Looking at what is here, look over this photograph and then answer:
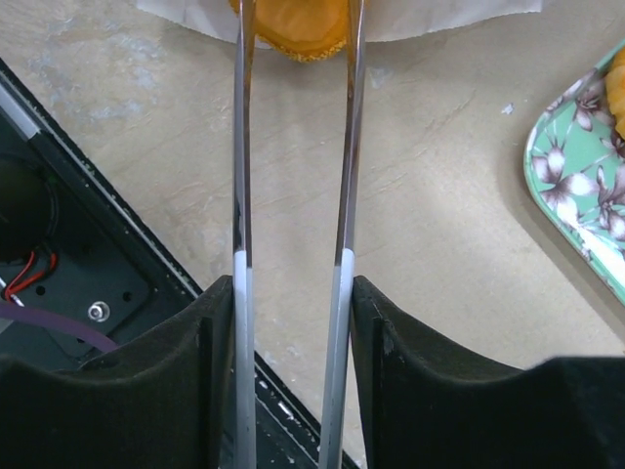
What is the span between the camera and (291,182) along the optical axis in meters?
0.28

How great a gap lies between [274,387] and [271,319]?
0.147ft

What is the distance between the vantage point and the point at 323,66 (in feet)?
0.90

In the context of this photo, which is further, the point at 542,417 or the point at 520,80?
the point at 520,80

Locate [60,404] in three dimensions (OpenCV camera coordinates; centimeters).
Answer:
(-2.6, 1.8, 4.2)

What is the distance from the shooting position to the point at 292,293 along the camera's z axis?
0.901ft

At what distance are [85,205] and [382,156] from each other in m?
0.20

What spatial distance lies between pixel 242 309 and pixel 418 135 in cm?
18.9

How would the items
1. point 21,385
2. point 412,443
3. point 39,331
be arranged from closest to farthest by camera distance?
point 21,385 → point 412,443 → point 39,331

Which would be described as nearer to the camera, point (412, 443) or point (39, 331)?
point (412, 443)

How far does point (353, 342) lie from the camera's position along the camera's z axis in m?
0.14

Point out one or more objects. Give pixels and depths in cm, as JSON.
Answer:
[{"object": "black rail", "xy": [103, 217], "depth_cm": 26.9}]

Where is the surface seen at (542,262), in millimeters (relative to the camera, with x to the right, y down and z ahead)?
(148, 18, 275)

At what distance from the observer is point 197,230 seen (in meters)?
0.27

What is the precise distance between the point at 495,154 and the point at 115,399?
276mm

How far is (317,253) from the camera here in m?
0.28

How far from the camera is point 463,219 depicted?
0.902 ft

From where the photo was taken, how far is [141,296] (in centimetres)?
26.3
